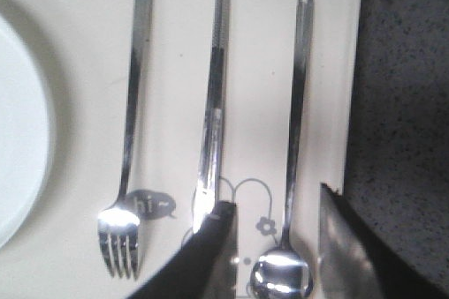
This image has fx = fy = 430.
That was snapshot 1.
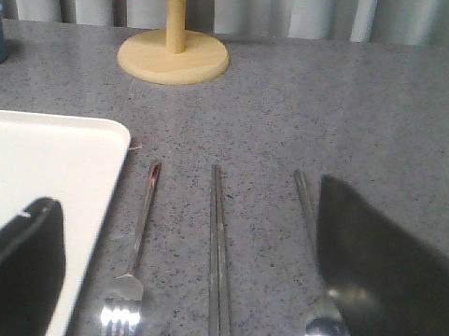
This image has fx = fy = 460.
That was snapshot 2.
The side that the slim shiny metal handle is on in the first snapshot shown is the right.
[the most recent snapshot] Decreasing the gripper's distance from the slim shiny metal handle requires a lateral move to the left.
